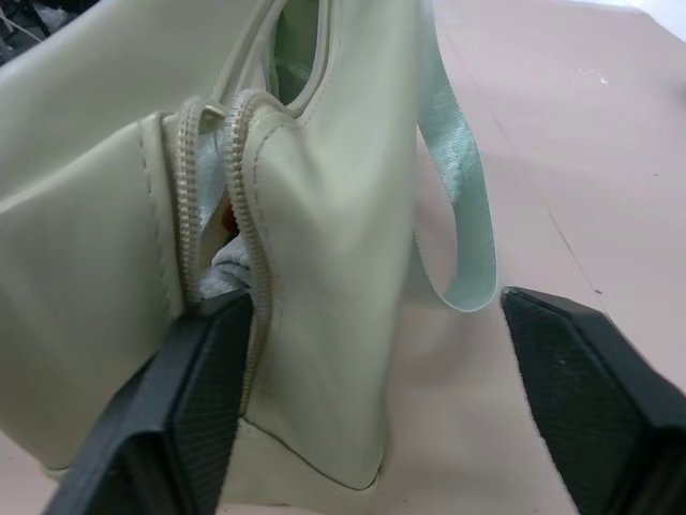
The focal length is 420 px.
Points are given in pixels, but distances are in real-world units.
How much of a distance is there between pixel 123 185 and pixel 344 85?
0.067 metres

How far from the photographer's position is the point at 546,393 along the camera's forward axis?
81 mm

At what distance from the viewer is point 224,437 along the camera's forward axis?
0.242 ft

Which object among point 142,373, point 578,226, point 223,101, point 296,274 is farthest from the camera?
point 578,226

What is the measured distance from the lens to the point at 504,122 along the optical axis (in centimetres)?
37.2

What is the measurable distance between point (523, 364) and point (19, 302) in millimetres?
96

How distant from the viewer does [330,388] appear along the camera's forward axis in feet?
0.313

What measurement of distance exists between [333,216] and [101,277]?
0.140ft

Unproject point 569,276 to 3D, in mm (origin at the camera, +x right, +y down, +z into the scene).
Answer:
(141, 12, 255)

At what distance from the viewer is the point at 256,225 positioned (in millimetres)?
80

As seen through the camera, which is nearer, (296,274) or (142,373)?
(142,373)

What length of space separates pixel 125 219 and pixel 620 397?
0.082 meters

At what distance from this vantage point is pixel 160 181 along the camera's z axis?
0.069 meters

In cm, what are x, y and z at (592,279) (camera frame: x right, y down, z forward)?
(15.5, 1.4, 25.6)

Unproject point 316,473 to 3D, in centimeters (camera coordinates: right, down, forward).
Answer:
(-0.6, 5.9, 11.4)

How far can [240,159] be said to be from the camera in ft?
0.248

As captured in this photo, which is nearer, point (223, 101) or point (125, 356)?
point (125, 356)

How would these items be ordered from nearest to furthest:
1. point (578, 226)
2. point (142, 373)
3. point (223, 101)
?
point (142, 373) → point (223, 101) → point (578, 226)

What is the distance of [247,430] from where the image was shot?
0.104 m

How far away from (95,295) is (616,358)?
87mm

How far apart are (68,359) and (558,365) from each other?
0.291 feet

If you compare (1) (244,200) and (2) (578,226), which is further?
(2) (578,226)

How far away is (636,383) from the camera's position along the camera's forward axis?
6.2 cm
